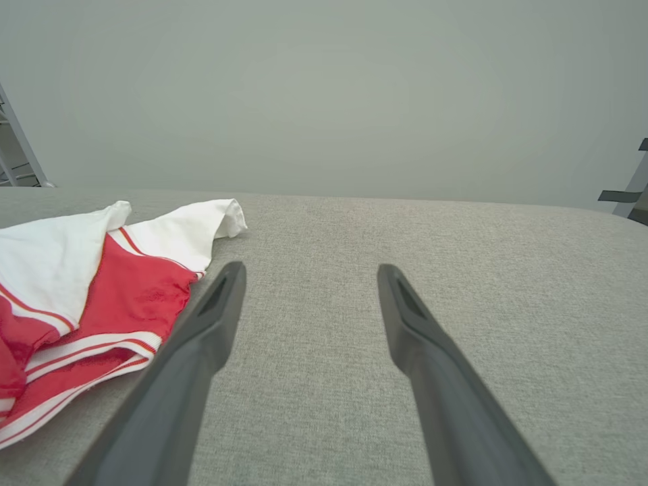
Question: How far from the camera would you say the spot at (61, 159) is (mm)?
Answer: 675

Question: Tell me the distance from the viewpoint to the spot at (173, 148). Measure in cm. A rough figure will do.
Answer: 63

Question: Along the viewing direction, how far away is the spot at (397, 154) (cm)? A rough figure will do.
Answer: 59

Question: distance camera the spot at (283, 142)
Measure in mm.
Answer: 595

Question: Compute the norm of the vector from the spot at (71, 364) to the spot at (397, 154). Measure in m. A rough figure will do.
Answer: 0.54

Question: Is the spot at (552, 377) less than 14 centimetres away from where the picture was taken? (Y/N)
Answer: N

